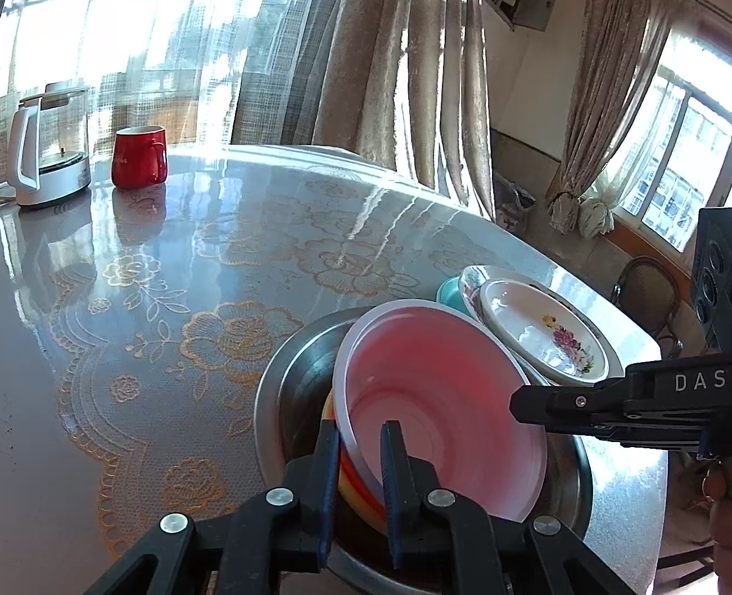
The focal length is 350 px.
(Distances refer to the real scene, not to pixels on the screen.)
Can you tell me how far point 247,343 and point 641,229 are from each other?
2.489 meters

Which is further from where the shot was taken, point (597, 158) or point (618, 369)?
point (597, 158)

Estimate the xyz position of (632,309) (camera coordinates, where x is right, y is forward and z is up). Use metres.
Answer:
(1.662, 1.690, -0.019)

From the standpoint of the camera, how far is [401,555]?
0.058 m

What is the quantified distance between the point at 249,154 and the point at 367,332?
0.669 m

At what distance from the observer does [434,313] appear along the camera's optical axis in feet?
0.562

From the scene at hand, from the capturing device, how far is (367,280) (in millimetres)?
346

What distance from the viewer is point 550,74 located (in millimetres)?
1771

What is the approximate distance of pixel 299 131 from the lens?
1.079 m

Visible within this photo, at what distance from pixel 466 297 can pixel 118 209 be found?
0.424 meters

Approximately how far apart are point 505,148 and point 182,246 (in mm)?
2468

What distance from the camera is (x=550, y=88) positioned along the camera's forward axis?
5.953 feet

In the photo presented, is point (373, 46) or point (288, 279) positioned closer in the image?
point (288, 279)

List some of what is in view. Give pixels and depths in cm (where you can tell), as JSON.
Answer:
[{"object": "steel basin", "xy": [284, 391], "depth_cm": 14.4}, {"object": "red mug", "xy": [138, 157], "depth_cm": 37.8}, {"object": "round table", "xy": [138, 284], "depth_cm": 24.8}, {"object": "glass kettle", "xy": [45, 149]}, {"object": "chair", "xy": [650, 289], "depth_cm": 160.0}]

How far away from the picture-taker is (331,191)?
571mm

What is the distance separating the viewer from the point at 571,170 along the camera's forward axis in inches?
70.19

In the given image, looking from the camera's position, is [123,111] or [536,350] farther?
[123,111]

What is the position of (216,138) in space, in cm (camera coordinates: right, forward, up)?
(-45.9, 92.8, 51.0)
